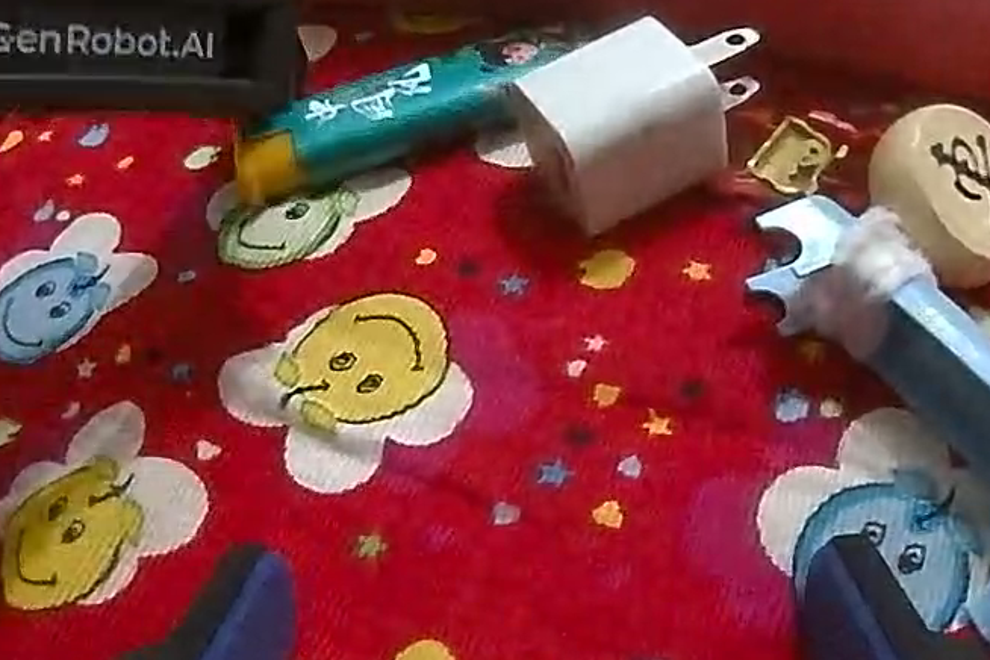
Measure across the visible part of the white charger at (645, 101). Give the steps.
Actual size ≈ 3.0 cm
Opposite edges: (612, 33), (688, 187)
Size in the image = √((688 - 612)² + (187 - 33)²) = 172 px
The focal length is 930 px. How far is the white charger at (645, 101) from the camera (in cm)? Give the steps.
Distance = focal length · actual size / size in the image = 930 · 3.0 / 172 = 16.2 cm
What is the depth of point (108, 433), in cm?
14.7
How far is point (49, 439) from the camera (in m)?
0.15
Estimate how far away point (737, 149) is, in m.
0.17
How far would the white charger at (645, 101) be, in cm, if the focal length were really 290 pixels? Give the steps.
Distance = focal length · actual size / size in the image = 290 · 3.0 / 172 = 5.1 cm
